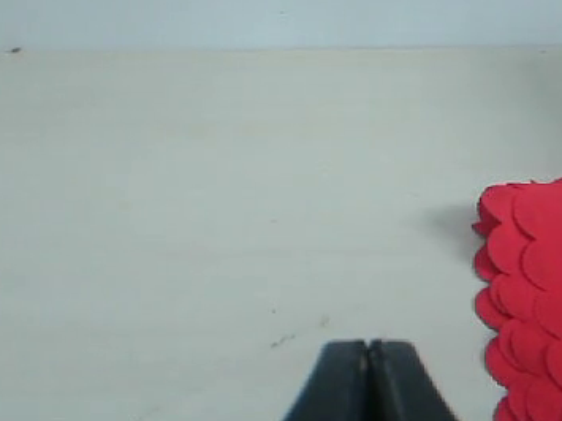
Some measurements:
Looking through the camera, the point at (135, 236) is about 47.6 centimeters away.
Looking through the camera, the point at (86, 53) is about 68.7 centimeters away.
Looking through the camera, the point at (505, 220) is about 44.1 centimeters away.
Looking through the camera, the point at (206, 94) is about 62.0 centimeters away.
